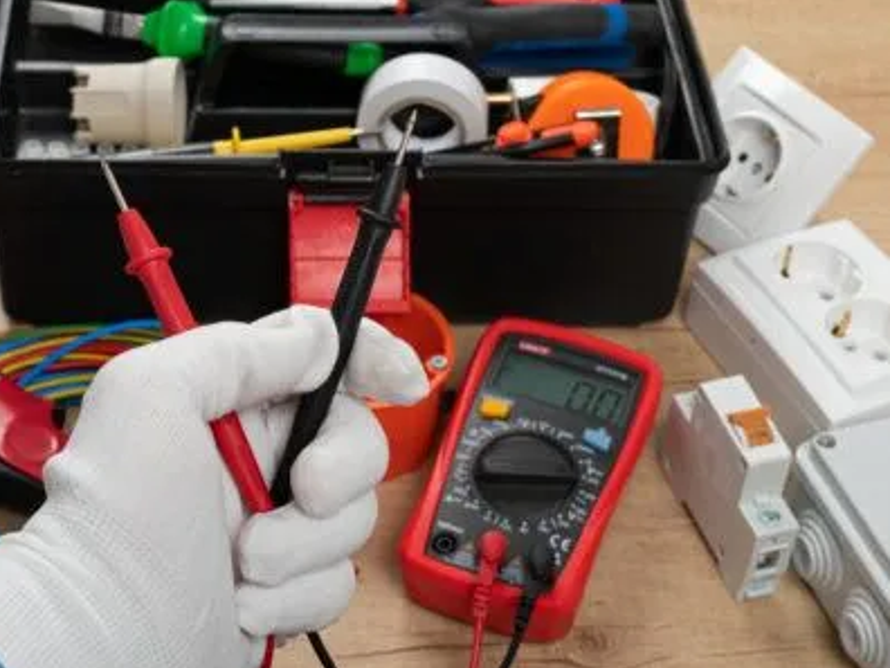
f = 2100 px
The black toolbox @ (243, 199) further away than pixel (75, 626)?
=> Yep
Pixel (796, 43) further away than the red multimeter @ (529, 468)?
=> Yep
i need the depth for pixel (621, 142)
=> 84.8 cm
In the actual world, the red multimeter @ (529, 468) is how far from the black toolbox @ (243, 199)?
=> 15.6 cm
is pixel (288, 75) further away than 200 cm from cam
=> Nope
